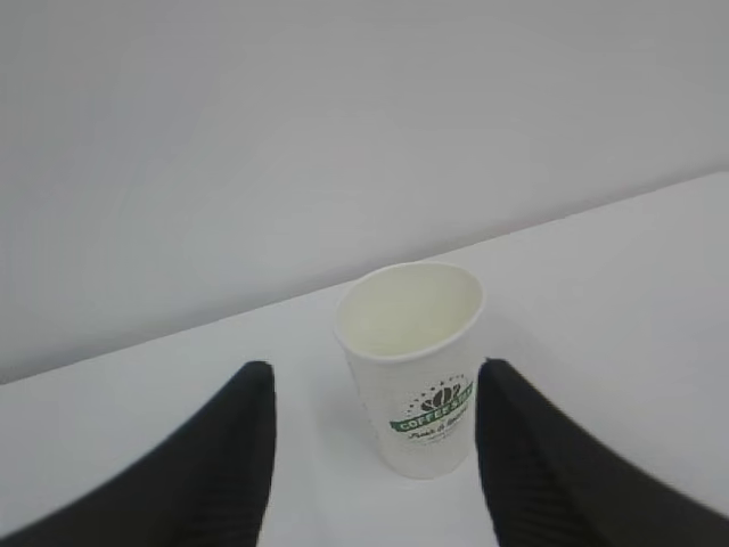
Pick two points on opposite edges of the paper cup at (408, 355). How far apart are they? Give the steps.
Real size ≈ 13.3 cm
Opposite edges: (406, 475), (410, 263)
Apparent size = √((410 − 406)² + (475 − 263)²) = 212 px
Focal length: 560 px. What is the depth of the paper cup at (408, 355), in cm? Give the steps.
Distance = focal length × real size / apparent size = 560 × 13.3 / 212 = 35.1 cm
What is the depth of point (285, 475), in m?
0.37
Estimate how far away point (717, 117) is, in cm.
62.4
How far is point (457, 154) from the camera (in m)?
0.55
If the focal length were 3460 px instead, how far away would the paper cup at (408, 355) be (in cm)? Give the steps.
Distance = focal length × real size / apparent size = 3460 × 13.3 / 212 = 217.1 cm
